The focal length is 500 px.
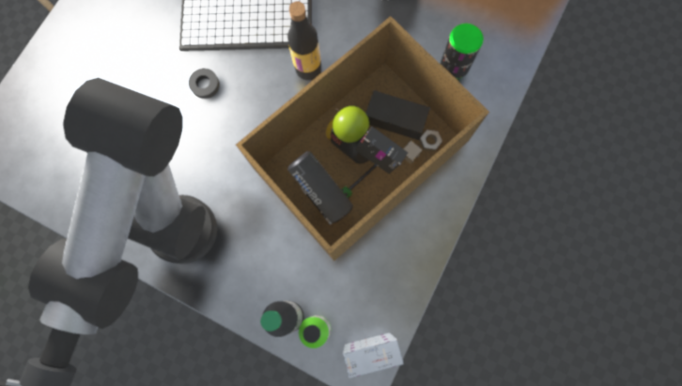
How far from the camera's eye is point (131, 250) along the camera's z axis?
1.02 metres

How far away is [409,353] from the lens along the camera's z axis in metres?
1.78

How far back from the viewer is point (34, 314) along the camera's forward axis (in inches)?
72.61

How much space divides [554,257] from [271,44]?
1326mm

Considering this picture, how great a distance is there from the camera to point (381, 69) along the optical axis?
109.3cm

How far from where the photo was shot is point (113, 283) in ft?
2.44

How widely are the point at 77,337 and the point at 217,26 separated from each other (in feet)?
2.31

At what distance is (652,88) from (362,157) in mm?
1586

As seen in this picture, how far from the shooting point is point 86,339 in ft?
5.97

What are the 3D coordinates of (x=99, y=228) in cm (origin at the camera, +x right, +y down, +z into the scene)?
(-34.4, 5.1, 70.2)

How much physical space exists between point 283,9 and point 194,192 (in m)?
0.46

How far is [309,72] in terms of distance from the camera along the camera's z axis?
1.06 metres

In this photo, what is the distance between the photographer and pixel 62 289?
72.9 cm

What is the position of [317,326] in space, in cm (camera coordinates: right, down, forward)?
(-4.1, 22.9, 85.8)

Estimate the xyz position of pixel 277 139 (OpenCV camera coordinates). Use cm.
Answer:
(-12.8, -10.8, 99.6)

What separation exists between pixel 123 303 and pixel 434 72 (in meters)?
0.68

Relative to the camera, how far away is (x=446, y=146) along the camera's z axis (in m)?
0.88

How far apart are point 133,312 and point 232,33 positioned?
3.946ft
